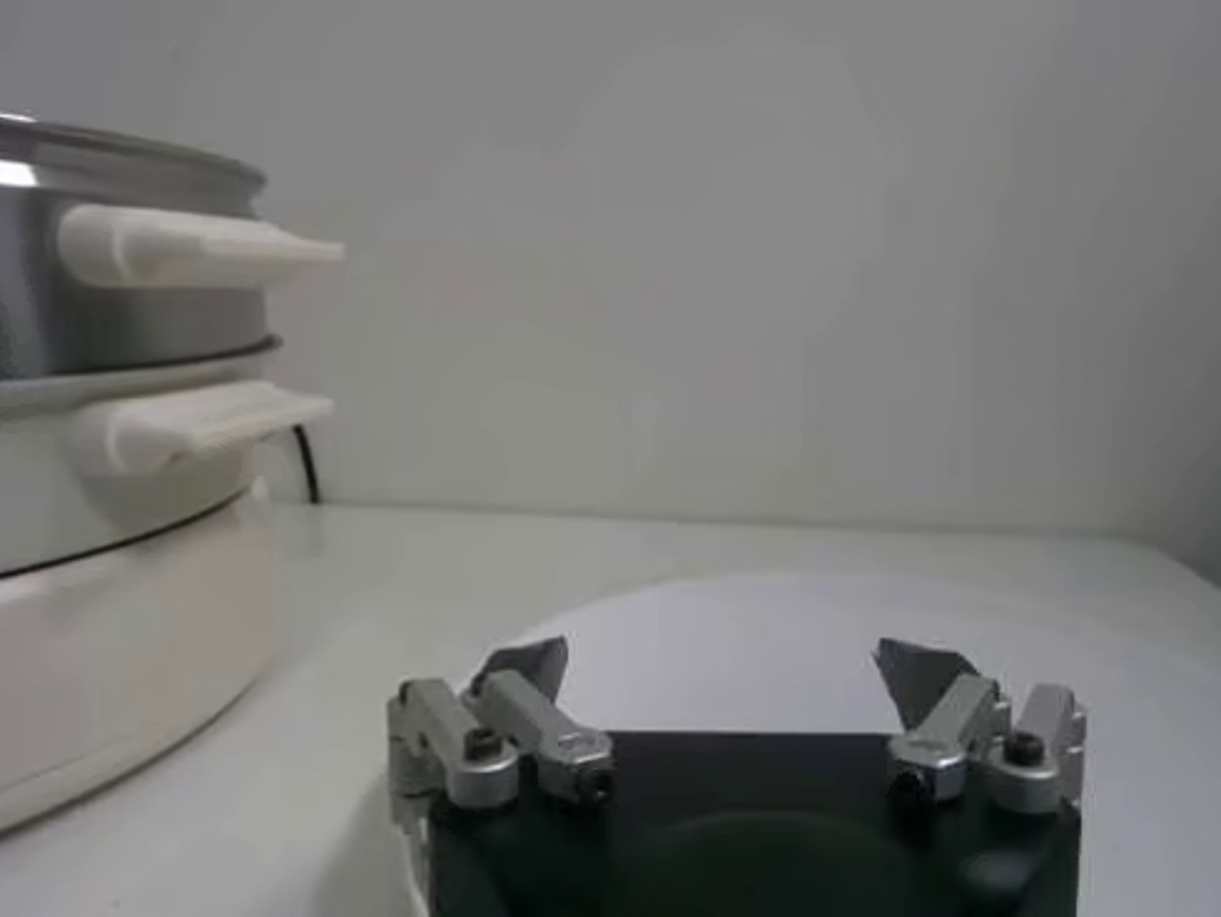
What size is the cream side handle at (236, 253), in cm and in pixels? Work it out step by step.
Physical span ~ 9.1 cm
Endpoints: (57, 244), (341, 259)
Apparent span = sqrt((341 - 57)**2 + (259 - 244)**2) = 284 px
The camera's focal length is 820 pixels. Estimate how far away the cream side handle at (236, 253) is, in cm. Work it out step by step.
Distance from the camera = focal length * physical span / apparent span = 820 * 9.1 / 284 = 26.3 cm
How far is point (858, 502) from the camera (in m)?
0.605
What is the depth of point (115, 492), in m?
0.271
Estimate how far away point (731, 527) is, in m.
0.610
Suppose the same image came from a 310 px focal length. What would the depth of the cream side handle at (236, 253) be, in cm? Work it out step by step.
Distance from the camera = focal length * physical span / apparent span = 310 * 9.1 / 284 = 9.9 cm
